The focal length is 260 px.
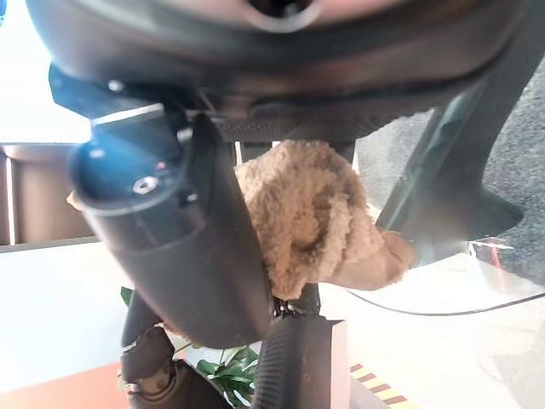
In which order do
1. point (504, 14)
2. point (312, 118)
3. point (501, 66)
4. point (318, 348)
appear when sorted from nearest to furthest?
1. point (504, 14)
2. point (312, 118)
3. point (318, 348)
4. point (501, 66)

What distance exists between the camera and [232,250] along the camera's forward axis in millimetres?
70

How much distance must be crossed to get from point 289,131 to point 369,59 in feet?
0.11

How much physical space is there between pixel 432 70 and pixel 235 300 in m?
0.07

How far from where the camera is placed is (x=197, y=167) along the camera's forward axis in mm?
58

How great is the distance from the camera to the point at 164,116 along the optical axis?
55 millimetres

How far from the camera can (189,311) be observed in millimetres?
73

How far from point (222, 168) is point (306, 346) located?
131 mm

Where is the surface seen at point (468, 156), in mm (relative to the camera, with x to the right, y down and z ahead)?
(239, -68, 310)

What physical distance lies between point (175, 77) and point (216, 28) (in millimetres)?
14

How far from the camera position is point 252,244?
3.17 inches

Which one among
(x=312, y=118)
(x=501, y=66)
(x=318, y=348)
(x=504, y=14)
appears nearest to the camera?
(x=504, y=14)

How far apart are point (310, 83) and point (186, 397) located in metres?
0.20

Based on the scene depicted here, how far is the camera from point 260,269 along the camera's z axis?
3.36 inches

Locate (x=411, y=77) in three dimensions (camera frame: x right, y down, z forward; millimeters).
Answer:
(28, -27, 51)

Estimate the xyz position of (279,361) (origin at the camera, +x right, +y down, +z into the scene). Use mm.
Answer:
(6, 93, 160)

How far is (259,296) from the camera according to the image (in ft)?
0.28

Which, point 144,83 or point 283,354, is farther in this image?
point 283,354

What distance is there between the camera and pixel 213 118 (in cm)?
6.9

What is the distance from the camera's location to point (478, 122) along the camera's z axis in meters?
0.28

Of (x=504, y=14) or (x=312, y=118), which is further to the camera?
(x=312, y=118)

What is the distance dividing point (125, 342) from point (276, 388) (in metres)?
0.10

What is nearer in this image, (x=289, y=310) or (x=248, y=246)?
(x=248, y=246)
